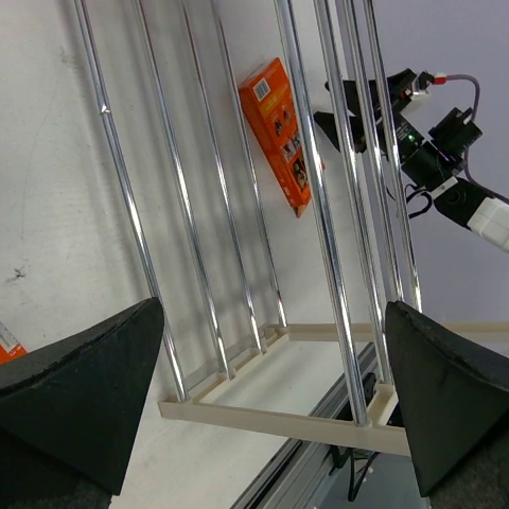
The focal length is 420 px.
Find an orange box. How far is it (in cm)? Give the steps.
Location: (266, 101)
Edge pixels: (260, 68), (285, 195)
Size in the image = sqrt((285 - 260)^2 + (195 - 68)^2) = 129 px
Real size ≈ 16.2 cm
Depth = focal length * real size / size in the image = 420 * 16.2 / 129 = 52.7 cm
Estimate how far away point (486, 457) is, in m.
0.074
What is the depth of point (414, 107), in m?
0.630
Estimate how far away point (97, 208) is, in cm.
32.9
